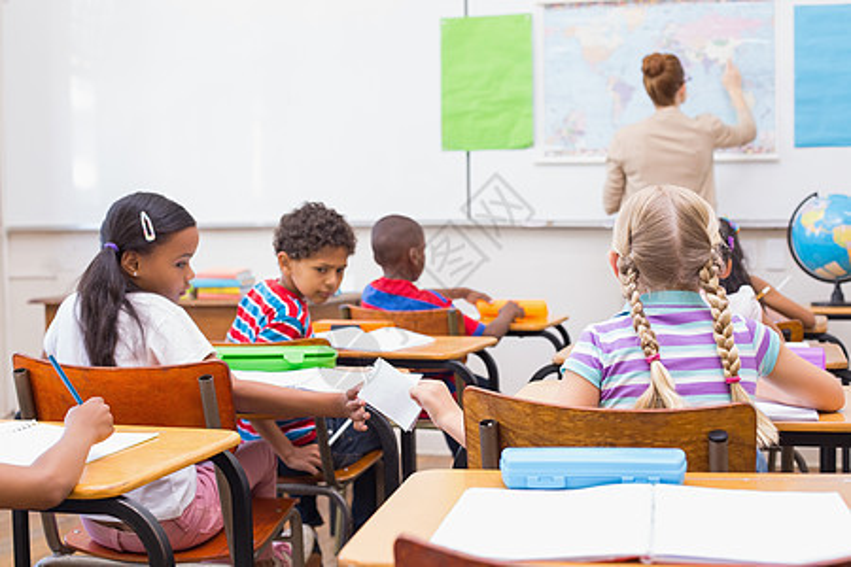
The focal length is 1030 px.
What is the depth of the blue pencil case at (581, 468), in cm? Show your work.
Edges: (500, 468), (687, 468)
Real size ≈ 20.2 cm
Size in pixels = 687 - 500 = 187 px
Depth = focal length × real size / size in pixels = 1030 × 20.2 / 187 = 111.3 cm
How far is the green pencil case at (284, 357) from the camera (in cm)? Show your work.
Edges: (219, 357), (337, 357)
Real size ≈ 24.4 cm
Size in pixels = 337 - 219 = 118 px
Depth = focal length × real size / size in pixels = 1030 × 24.4 / 118 = 213.0 cm
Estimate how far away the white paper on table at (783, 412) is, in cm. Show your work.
Edges: (757, 408), (818, 419)
Real size ≈ 10.5 cm
Size in pixels = √((818 - 757)² + (419 - 408)²) = 62 px
Depth = focal length × real size / size in pixels = 1030 × 10.5 / 62 = 174.4 cm
